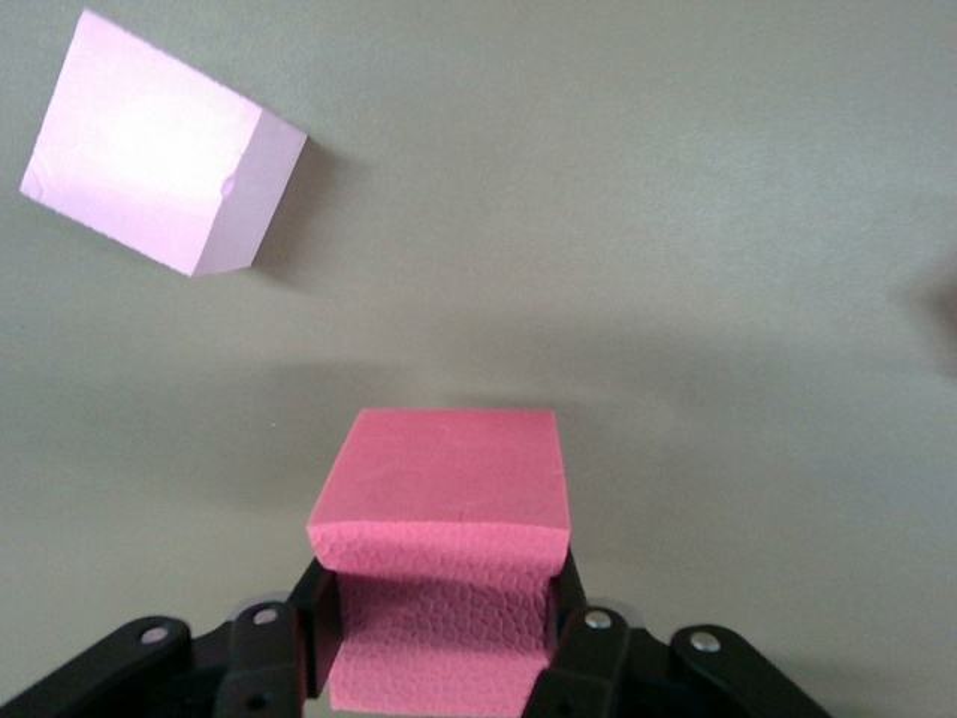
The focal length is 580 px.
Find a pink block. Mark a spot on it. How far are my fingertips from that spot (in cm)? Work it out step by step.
Where the fingertips would meet: pixel (446, 584), depth ≈ 16.4 cm
Pink block: pixel (151, 153), depth ≈ 18.6 cm
Ahead = object depth - fingertip depth = 18.6 - 16.4 = 2.2 cm
Right of the fingertips ≈ -9.7 cm
Down from the fingertips ≈ -13.1 cm
Straight-line distance = sqrt(ahead^2 + right^2 + down^2) = sqrt(2.2^2 + (-9.7)^2 + (-13.1)^2) = 16.4 cm
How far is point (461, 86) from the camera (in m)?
0.24
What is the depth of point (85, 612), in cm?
28.7
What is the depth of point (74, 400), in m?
0.26
